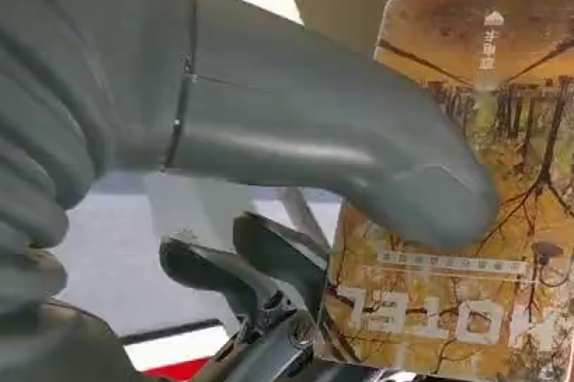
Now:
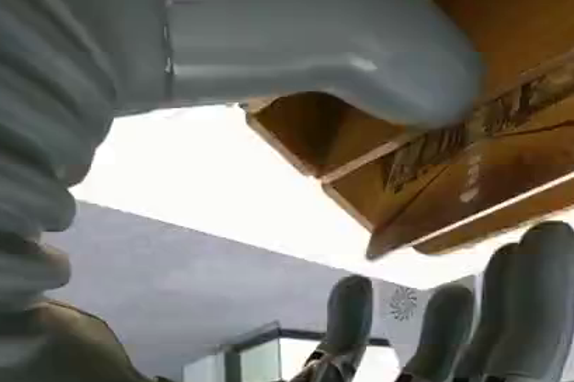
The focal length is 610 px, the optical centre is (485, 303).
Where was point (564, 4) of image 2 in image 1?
out of view
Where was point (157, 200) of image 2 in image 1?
out of view
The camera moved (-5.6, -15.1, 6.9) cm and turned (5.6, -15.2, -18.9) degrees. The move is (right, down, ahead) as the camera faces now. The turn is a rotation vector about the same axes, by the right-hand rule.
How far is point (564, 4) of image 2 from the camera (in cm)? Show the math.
In image 1: out of view, so can't triangulate
Depth by eye: about 12.8 cm
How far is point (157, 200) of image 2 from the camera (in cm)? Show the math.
In image 1: out of view, so can't triangulate
Depth by eye: about 40.0 cm
